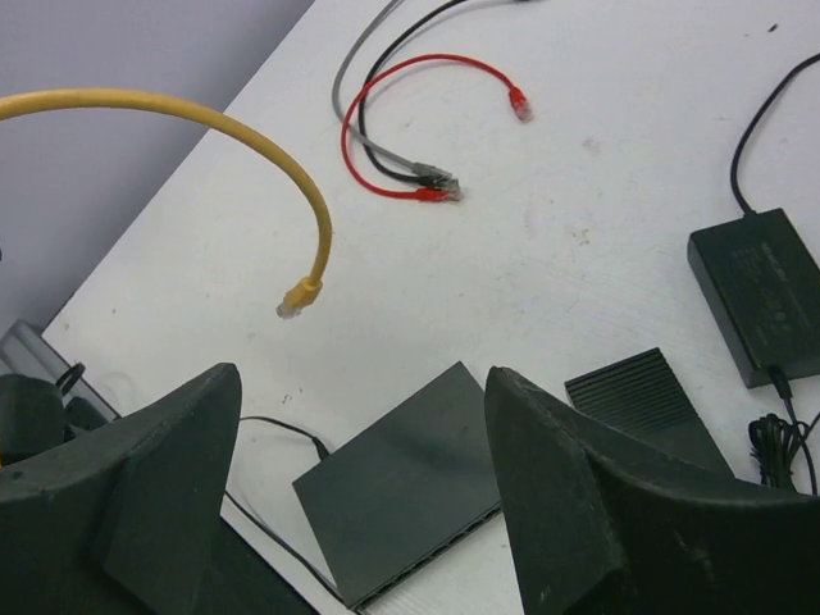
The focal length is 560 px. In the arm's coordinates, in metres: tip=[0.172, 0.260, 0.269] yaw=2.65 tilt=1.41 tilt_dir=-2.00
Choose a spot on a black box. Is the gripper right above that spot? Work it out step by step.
Black box: pixel (789, 332)
Going straight down, the gripper lands at: (525, 522)
Error right in the image ≈ 0.174 m
Error up in the image ≈ 0.090 m
Image right, in the arm's axes = (cos(yaw), sin(yaw)) = (cos(2.65), sin(2.65)) = (-0.882, 0.472)
Image up, in the arm's axes = (-sin(yaw), cos(yaw)) = (-0.472, -0.882)
Move = error right * image right + error up * image up = 0.174 * (-0.882, 0.472) + 0.090 * (-0.472, -0.882) = (-0.196, 0.003) m
Target = tip + move = (0.172, 0.260) + (-0.196, 0.003) = (-0.024, 0.263) m
Length of the move = sqrt((-0.196)^2 + 0.003^2) = 0.196 m
Lined up (within 0.02 m)? 0.196 >= 0.02, so no
